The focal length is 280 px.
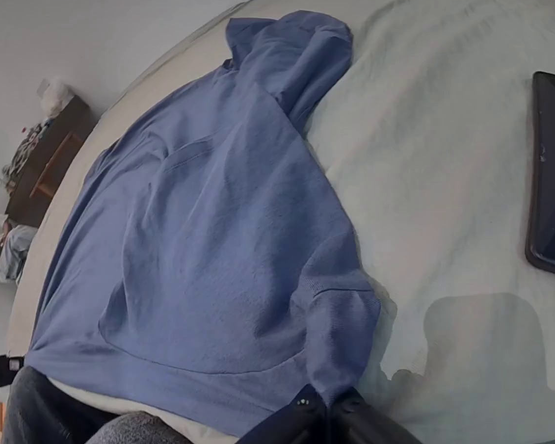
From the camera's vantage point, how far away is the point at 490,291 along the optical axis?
3.70 inches

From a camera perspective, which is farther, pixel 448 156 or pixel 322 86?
pixel 322 86

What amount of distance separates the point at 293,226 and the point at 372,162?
0.062 meters

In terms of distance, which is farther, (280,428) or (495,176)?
(495,176)

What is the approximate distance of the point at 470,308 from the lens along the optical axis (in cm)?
9.5

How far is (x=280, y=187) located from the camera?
17.0cm

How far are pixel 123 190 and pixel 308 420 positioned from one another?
36.4cm

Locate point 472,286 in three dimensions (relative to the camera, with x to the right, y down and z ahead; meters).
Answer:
(0.085, 0.026, 0.099)

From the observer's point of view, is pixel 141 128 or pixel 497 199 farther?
pixel 141 128

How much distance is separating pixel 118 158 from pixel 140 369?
0.413m

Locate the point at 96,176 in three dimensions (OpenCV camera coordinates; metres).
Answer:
(-0.363, -0.102, 0.490)

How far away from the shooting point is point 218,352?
0.141 m

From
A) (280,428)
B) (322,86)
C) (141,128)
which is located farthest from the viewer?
(141,128)

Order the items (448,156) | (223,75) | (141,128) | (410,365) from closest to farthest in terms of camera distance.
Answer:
(410,365), (448,156), (223,75), (141,128)

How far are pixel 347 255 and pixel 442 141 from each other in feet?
0.303

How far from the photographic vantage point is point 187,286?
17.6 cm

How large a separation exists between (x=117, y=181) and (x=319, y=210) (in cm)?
36.9

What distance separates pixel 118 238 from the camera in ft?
0.926

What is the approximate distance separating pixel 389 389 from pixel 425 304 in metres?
0.041

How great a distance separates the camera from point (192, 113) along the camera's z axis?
35.8cm

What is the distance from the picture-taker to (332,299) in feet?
0.377

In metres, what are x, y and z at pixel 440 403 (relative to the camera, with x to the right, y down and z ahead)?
(0.066, 0.074, 0.083)

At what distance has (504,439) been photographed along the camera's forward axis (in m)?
0.061
